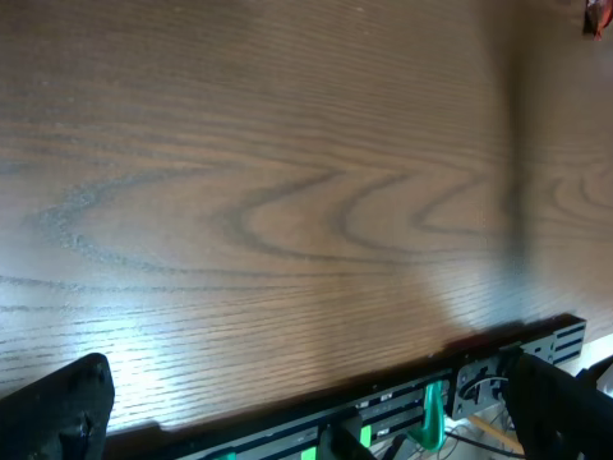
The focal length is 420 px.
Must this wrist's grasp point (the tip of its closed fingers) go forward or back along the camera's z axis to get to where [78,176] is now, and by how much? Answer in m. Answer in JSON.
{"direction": "forward", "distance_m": 0.154}

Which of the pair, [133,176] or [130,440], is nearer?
[133,176]

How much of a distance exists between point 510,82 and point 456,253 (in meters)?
0.192

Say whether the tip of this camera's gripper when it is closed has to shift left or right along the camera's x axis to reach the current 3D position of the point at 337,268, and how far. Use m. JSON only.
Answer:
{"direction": "right", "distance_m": 0.028}

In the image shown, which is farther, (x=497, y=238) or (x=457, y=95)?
(x=497, y=238)

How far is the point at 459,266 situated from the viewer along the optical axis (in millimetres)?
457

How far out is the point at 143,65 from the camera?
0.837 feet

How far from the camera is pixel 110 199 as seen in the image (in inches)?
10.26

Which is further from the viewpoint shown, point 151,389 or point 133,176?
point 151,389

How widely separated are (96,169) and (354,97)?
7.98 inches

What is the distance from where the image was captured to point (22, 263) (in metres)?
0.242

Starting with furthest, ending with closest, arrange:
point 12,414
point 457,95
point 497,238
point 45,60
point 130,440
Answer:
point 497,238, point 457,95, point 130,440, point 45,60, point 12,414

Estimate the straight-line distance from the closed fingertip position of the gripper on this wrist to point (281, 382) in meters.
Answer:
0.284

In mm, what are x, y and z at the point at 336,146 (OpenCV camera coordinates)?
(25, -69, 341)

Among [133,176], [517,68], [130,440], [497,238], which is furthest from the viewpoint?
[497,238]

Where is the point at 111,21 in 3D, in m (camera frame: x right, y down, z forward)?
(-0.114, -0.122, 0.242)

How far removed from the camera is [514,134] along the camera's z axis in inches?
18.20

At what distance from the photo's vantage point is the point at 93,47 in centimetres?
24.0

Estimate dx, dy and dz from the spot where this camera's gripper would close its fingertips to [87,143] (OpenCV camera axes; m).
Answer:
(-0.131, -0.086, 0.153)

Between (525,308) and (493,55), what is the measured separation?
32.7 cm

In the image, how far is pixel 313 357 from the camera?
1.223 feet

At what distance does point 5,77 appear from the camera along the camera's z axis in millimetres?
221

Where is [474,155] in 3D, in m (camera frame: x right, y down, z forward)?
(0.176, -0.078, 0.434)

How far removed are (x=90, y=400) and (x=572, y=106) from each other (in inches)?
23.76

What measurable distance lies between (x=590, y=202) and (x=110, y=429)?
0.647 m

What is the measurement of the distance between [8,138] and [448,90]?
1.164 feet

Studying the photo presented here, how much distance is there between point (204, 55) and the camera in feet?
0.895
